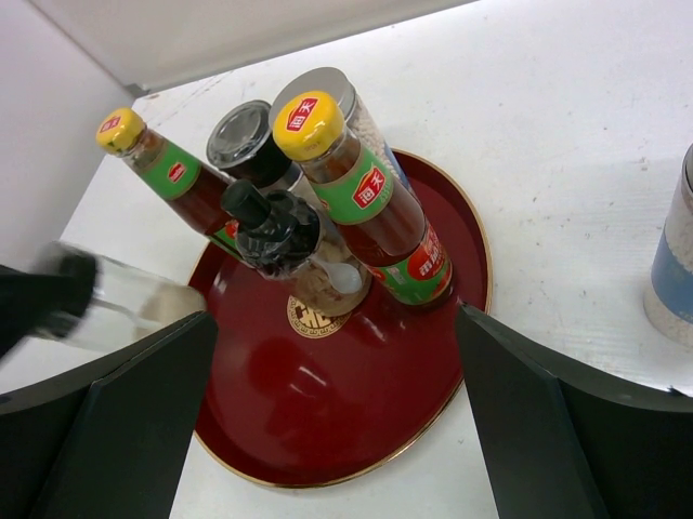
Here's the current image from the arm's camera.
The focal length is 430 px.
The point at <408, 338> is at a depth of 327 millimeters.
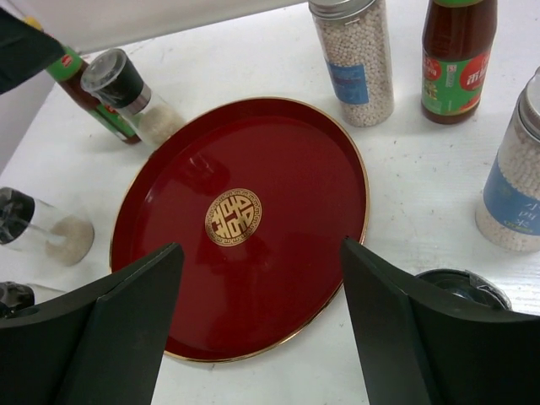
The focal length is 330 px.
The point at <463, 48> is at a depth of 253 millimeters.
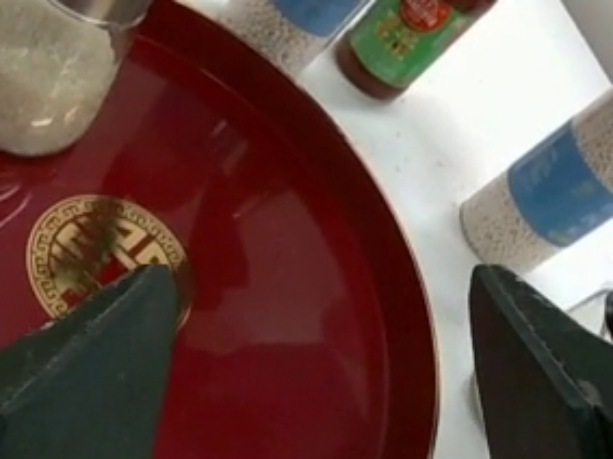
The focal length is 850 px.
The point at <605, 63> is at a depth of 858 millimeters.
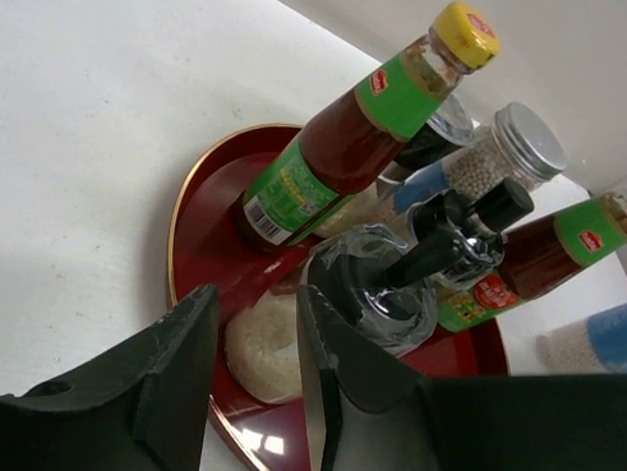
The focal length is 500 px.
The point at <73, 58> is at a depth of 332 millimeters.
